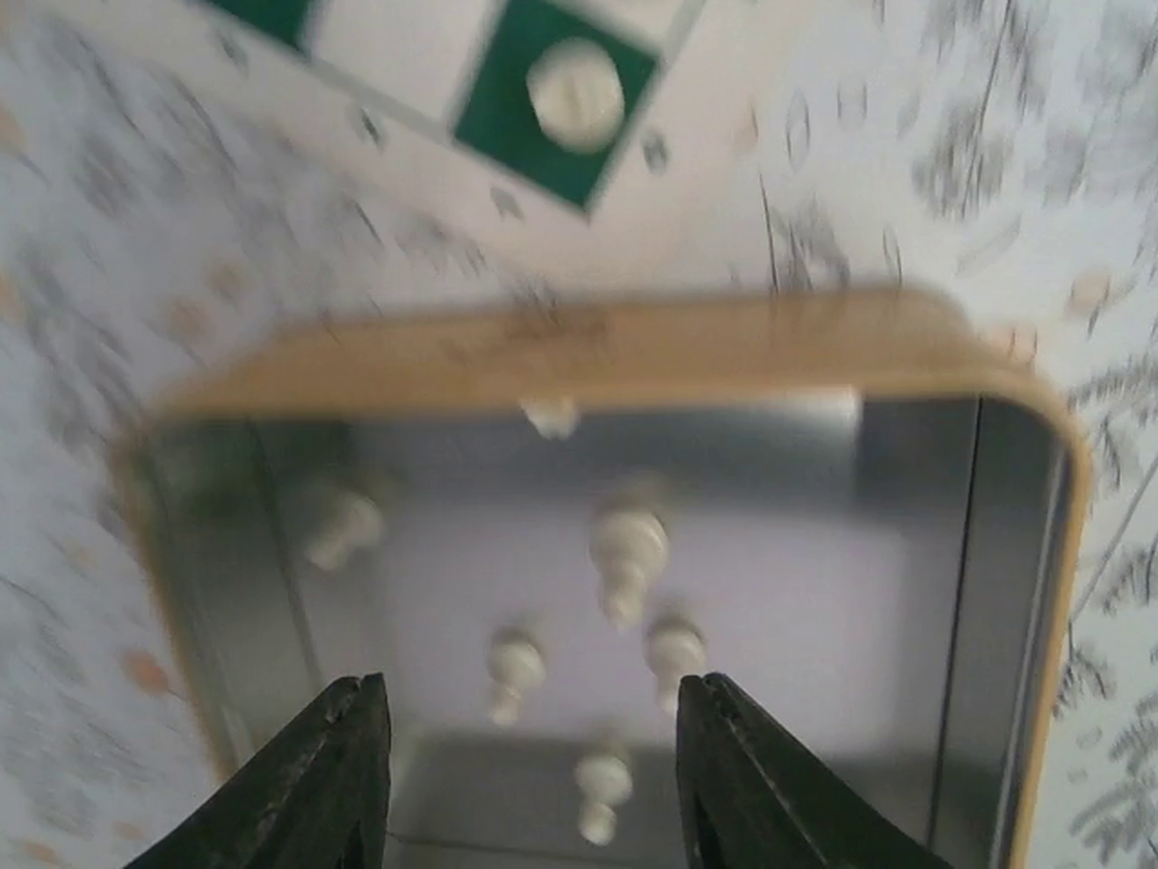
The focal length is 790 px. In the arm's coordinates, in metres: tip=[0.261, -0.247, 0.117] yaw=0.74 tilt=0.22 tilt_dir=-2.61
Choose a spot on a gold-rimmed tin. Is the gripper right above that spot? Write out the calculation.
Gold-rimmed tin: pixel (597, 344)
Spot straight below the gripper: (626, 408)
Gap right in the image ≈ -0.003 m
Gap up in the image ≈ 0.025 m
Image right, in the arm's axes = (cos(yaw), sin(yaw)) = (cos(0.74), sin(0.74)) = (0.738, 0.674)
Image up, in the arm's axes = (-sin(yaw), cos(yaw)) = (-0.674, 0.738)
Move = gap right × image right + gap up × image up = -0.003 × (0.738, 0.674) + 0.025 × (-0.674, 0.738) = (-0.019, 0.016) m
New position = tip + move = (0.261, -0.247) + (-0.019, 0.016) = (0.242, -0.231) m
Distance to move = √((-0.019)² + 0.016²) = 0.025 m
Lined up (within 0.02 m)? 0.025 ≥ 0.02, so no
